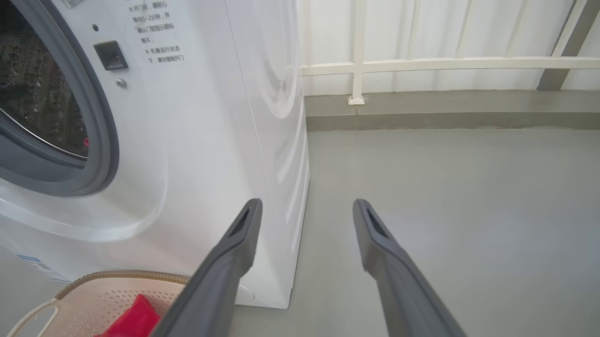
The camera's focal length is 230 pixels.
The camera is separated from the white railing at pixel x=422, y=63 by thirty-four inches.
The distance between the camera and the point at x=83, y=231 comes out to fourteen inches.
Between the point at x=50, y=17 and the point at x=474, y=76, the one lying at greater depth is the point at x=474, y=76.
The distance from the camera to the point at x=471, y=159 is twenty-eight inches.
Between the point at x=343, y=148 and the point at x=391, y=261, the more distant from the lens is the point at x=343, y=148.
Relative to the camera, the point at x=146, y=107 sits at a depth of eight inches.
